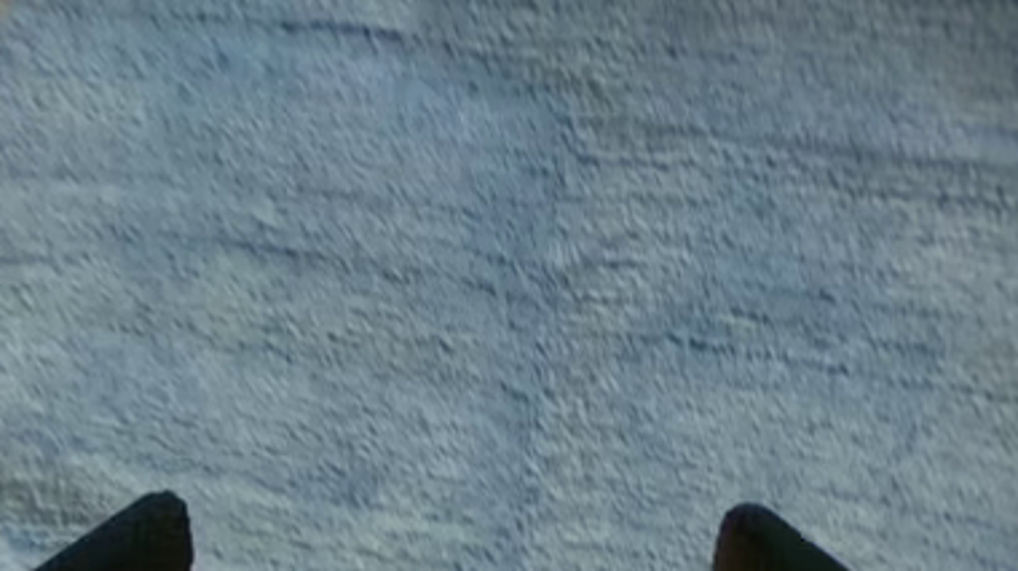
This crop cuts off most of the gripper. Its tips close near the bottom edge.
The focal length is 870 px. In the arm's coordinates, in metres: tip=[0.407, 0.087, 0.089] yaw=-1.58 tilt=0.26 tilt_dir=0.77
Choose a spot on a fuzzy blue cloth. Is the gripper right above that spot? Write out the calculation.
Fuzzy blue cloth: at (598, 159)
Where the gripper would land: (535, 301)
Gap right in the picture ≈ 0.012 m
Gap up in the picture ≈ 0.031 m
Picture right, in the arm's axes = (cos(yaw), sin(yaw)) = (cos(-1.58), sin(-1.58)) = (-0.009, -1.000)
Picture up, in the arm's axes = (-sin(yaw), cos(yaw)) = (1.000, -0.009)
Move = gap right * picture right + gap up * picture up = 0.012 * (-0.009, -1.000) + 0.031 * (1.000, -0.009) = (0.031, -0.012) m
New position = tip + move = (0.407, 0.087) + (0.031, -0.012) = (0.438, 0.075) m
Distance to move = sqrt(0.031^2 + (-0.012)^2) = 0.033 m
Lined up (within 0.02 m)? 0.033 >= 0.02, so no
